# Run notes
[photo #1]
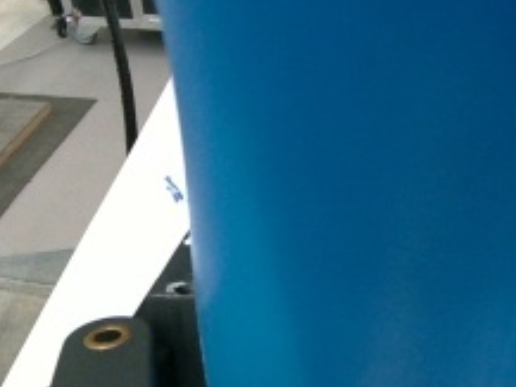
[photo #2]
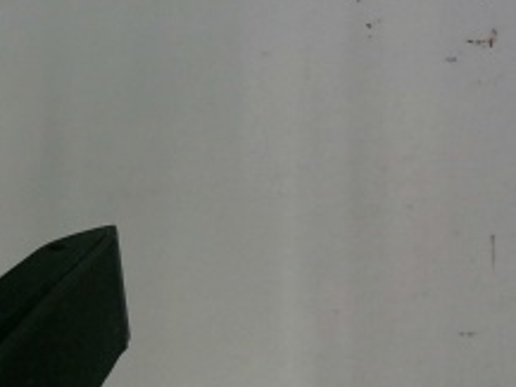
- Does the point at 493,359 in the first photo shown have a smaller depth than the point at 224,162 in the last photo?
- Yep
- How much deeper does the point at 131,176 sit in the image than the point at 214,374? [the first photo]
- 24.4 cm
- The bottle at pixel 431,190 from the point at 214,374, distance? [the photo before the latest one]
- 4.1 cm
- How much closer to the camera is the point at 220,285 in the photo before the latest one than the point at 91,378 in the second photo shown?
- 2.8 cm
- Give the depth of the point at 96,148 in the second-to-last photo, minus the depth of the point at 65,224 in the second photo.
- 131.2 cm
